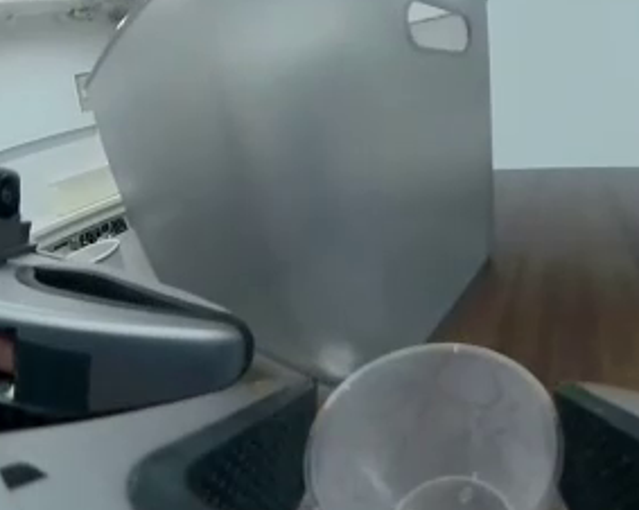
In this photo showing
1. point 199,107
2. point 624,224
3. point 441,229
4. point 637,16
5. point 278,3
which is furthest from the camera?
point 637,16

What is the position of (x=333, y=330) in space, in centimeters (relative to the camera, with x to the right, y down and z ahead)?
(0.7, 4.1, 18.9)

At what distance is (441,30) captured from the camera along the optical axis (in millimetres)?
285

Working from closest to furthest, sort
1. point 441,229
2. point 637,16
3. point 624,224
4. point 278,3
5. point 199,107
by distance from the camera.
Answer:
point 278,3 < point 199,107 < point 441,229 < point 624,224 < point 637,16

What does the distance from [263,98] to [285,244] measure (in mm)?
68

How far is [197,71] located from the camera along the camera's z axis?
6.01 inches

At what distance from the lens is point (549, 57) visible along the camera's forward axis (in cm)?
175.0

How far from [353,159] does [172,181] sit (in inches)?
5.37

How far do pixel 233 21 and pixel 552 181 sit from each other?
0.522 meters

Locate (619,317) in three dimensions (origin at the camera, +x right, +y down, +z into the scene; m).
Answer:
(0.206, 0.051, 0.178)

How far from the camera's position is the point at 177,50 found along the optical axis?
0.518 ft

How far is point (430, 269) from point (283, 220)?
0.338 ft

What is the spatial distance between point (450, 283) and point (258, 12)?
0.681ft

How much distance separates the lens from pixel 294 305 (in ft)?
0.623

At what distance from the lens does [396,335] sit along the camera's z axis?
19.6 centimetres

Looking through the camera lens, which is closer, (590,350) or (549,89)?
(590,350)

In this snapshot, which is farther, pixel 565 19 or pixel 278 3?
pixel 565 19

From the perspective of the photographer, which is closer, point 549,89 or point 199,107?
point 199,107

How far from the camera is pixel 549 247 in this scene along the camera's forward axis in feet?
0.943

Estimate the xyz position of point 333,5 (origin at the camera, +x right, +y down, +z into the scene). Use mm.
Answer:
(-1, -104, 124)

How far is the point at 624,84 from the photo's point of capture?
1.493 metres

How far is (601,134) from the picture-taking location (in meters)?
1.740

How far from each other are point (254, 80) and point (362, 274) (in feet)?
0.340
